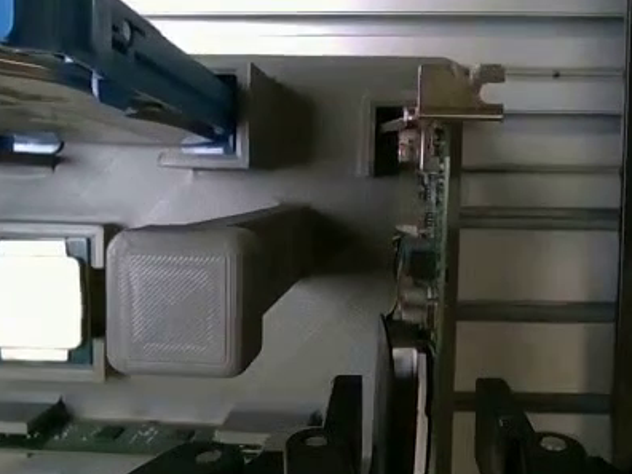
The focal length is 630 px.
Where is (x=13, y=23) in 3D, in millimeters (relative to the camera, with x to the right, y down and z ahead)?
(-47, -34, 101)

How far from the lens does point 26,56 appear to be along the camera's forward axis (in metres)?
0.12

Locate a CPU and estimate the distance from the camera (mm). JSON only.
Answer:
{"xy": [31, 300], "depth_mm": 264}

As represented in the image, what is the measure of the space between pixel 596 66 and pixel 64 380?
262 millimetres

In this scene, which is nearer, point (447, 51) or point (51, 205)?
point (447, 51)

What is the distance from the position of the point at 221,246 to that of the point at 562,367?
0.19m

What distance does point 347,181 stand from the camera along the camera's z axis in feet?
0.85

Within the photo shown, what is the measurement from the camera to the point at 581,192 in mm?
253

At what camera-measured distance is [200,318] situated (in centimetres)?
12.3

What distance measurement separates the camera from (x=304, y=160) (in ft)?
0.86

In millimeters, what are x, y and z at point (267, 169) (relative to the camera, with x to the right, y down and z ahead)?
(-20, -28, 264)

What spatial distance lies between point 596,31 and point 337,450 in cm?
21.6

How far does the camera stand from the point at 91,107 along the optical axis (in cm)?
16.2

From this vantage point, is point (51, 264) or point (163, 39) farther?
point (51, 264)

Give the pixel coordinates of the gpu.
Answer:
(426,232)

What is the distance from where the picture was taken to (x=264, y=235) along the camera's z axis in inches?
6.49

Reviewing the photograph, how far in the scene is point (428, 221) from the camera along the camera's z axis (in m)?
0.20

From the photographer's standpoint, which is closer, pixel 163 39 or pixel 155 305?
pixel 155 305

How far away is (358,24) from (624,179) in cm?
12.4
